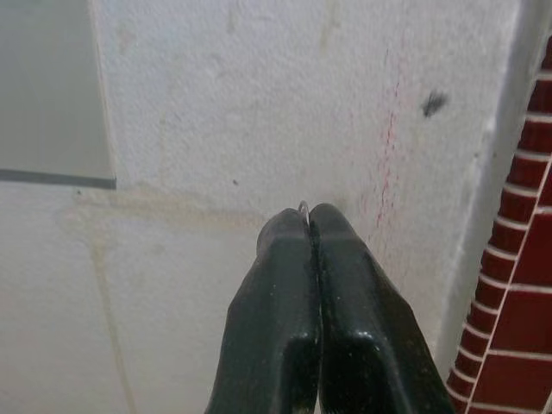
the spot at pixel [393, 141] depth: 22.6 centimeters.
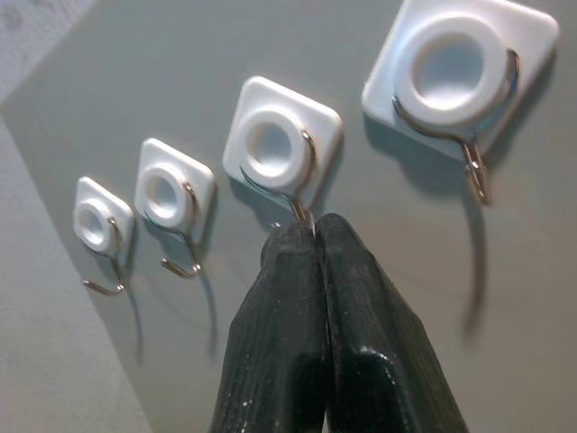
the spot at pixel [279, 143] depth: 12.5 centimeters.
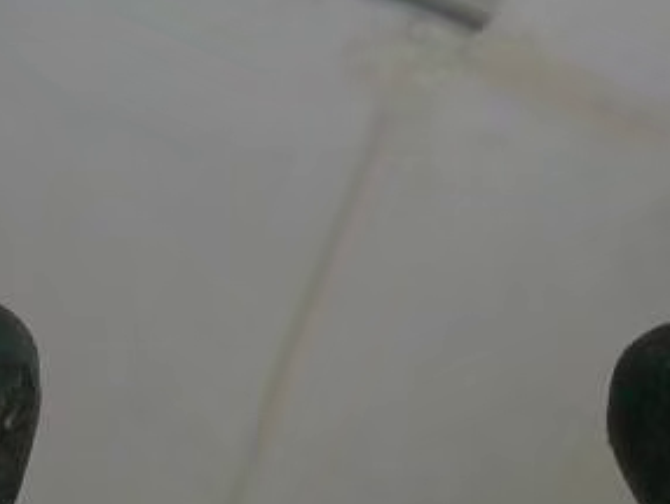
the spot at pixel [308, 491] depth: 59.9 centimeters.
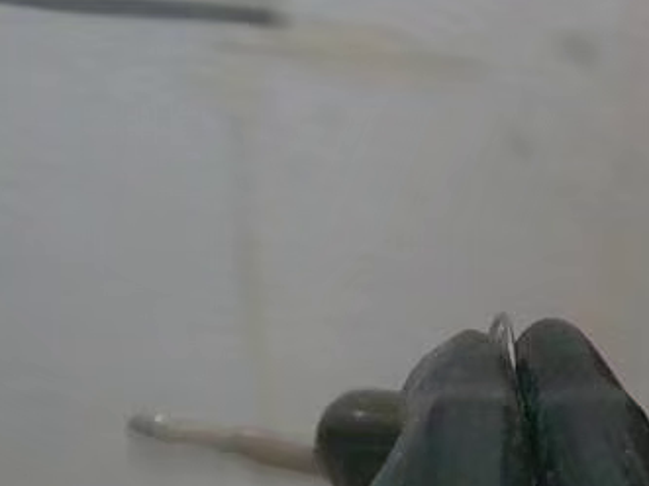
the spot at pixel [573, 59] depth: 39.8 centimeters.
